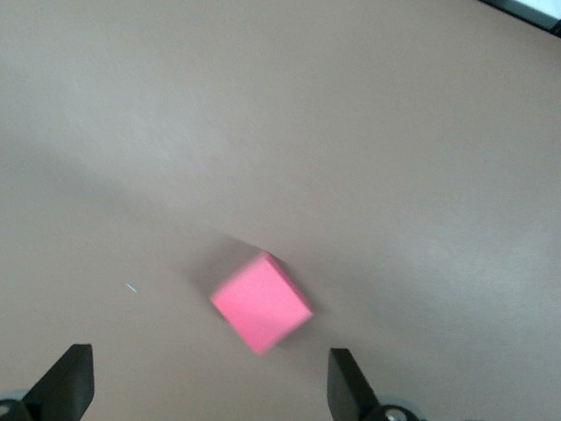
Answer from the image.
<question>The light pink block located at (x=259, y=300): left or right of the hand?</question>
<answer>My answer: right.</answer>
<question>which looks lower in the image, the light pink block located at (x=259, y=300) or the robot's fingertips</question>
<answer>In the image, the robot's fingertips appear lower than the light pink block located at (x=259, y=300).</answer>
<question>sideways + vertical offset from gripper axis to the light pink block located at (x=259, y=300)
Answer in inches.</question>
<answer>Go 1.2 in right and 1.0 in down.</answer>
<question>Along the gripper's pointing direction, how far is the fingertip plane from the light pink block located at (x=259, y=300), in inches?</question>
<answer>About 6.9 in.</answer>
